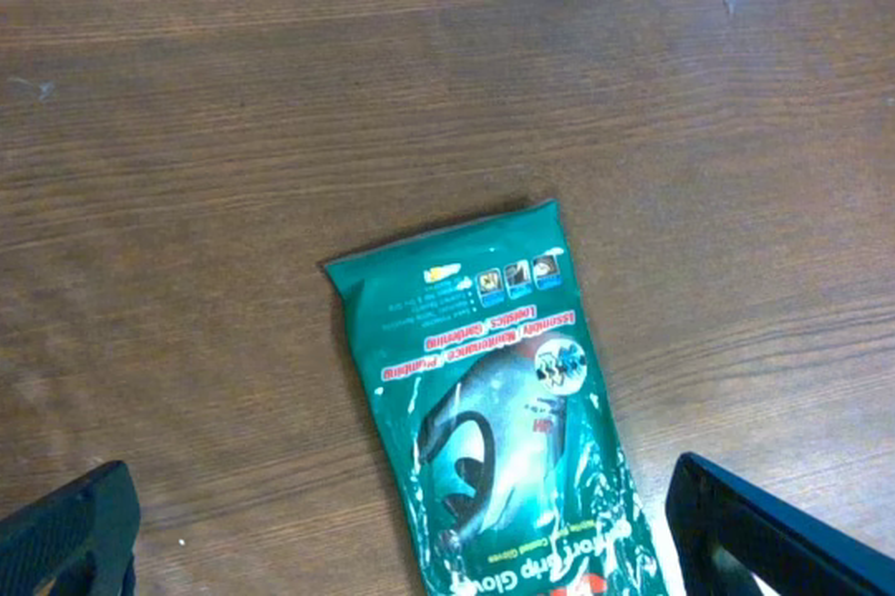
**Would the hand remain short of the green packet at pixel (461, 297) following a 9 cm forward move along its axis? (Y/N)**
Y

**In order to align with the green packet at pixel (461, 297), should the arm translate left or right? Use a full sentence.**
Measured against the claw, the green packet at pixel (461, 297) lies right.

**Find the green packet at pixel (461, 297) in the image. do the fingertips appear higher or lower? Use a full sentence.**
The fingertips are lower in the image.

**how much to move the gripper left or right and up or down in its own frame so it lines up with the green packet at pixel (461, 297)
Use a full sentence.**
Aligning the claw with the green packet at pixel (461, 297) in gripper coordinates takes 3.1 cm right and 5.9 cm down.

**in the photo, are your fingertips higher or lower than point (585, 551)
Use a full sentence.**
The fingertips are higher in the photo.

